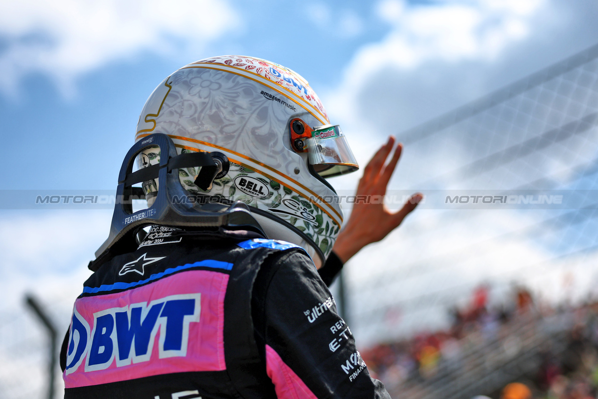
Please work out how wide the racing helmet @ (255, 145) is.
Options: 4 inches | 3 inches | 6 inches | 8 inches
8 inches
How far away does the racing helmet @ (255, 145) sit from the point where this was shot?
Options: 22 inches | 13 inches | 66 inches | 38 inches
38 inches
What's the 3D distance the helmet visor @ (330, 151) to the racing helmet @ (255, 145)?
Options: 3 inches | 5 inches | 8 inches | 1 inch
5 inches
